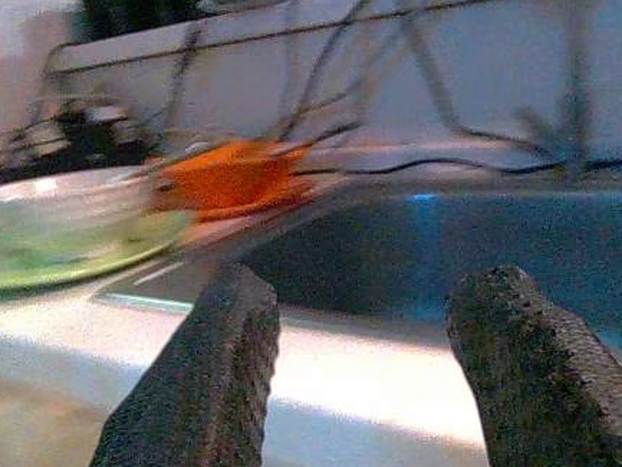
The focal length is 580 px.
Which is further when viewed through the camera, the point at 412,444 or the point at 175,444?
the point at 412,444

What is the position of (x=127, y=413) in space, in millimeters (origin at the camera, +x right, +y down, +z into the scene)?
(-22, 21, 68)

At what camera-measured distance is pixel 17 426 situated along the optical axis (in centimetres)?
44.0

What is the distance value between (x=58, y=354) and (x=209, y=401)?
1.095ft

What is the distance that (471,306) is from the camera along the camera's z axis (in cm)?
9.9

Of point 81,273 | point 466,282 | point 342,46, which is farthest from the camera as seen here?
point 342,46

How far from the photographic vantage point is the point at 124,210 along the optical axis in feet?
1.67

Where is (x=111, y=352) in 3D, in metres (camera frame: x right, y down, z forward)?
(-0.118, 0.071, 0.341)

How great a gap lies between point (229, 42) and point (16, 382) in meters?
0.60

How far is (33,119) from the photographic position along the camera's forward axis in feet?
3.59

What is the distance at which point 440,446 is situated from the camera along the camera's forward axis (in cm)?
22.7

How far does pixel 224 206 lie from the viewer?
0.67 meters

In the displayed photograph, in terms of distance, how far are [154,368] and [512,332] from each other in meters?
0.05

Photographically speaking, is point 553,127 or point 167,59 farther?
point 167,59

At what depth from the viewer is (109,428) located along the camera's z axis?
67mm

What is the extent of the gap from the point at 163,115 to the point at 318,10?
35.3 cm

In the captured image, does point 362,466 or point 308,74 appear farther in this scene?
point 308,74

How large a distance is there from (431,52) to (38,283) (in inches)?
19.96

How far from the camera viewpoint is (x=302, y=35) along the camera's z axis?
2.612 feet

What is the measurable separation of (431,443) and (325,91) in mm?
638

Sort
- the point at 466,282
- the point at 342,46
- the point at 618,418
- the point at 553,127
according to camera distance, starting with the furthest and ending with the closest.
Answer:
the point at 342,46
the point at 553,127
the point at 466,282
the point at 618,418

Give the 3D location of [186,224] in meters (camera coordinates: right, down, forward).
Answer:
(-0.120, -0.007, 0.558)

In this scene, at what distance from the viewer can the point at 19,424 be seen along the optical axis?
0.44 metres
